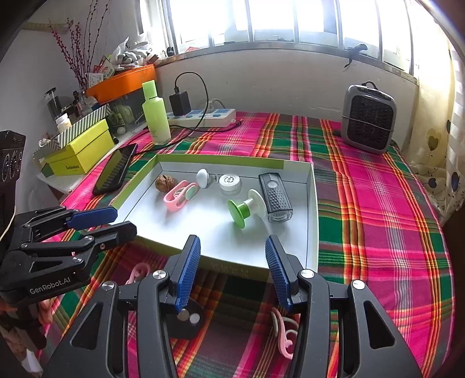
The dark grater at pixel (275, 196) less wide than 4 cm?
yes

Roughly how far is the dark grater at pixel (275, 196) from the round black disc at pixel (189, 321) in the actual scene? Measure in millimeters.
152 mm

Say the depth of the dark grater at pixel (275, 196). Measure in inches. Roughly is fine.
8 in

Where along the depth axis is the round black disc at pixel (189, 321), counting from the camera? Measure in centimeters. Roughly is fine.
12 cm

